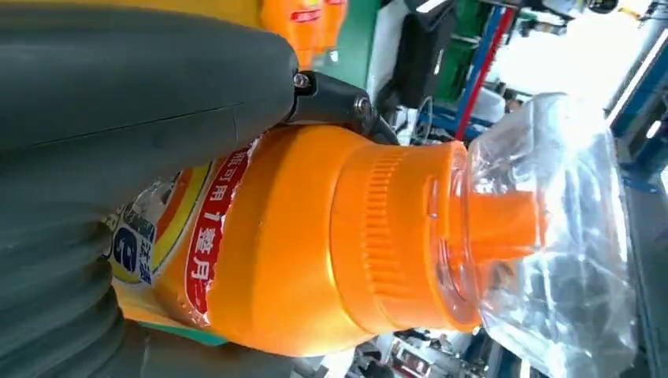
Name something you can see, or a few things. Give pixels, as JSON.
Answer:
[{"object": "clear cap", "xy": [544, 237]}]

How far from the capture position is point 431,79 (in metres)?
0.88
